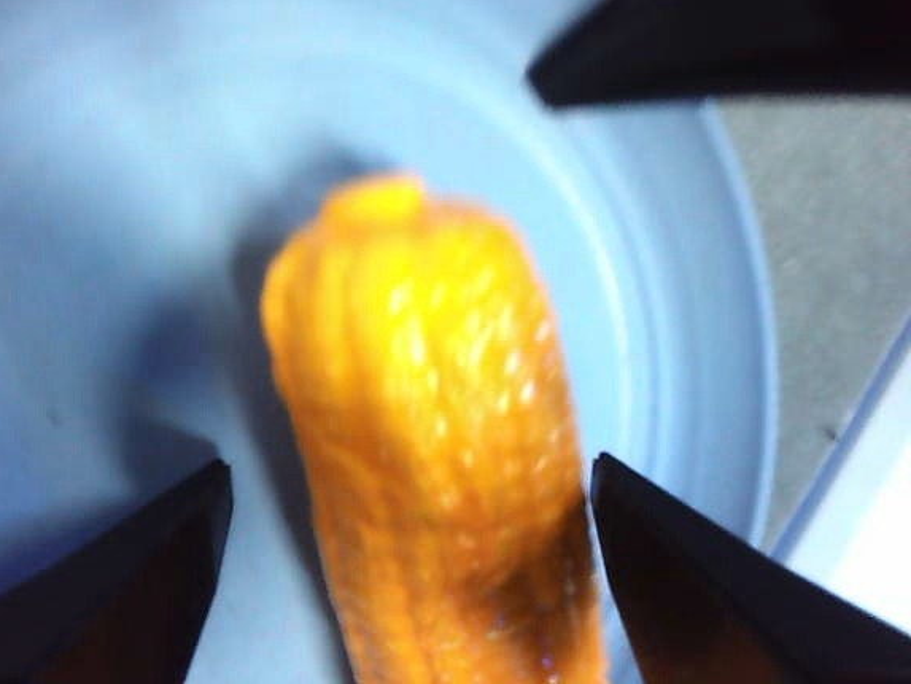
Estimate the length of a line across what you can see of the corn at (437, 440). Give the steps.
Real span ≈ 4.5 cm
Opposite edges: (305, 469), (573, 412)
Span in pixels = sqrt((573 - 305)^2 + (469 - 412)^2) = 274 px
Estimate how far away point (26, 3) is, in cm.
12.7
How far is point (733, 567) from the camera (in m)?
0.084
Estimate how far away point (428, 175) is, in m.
0.168
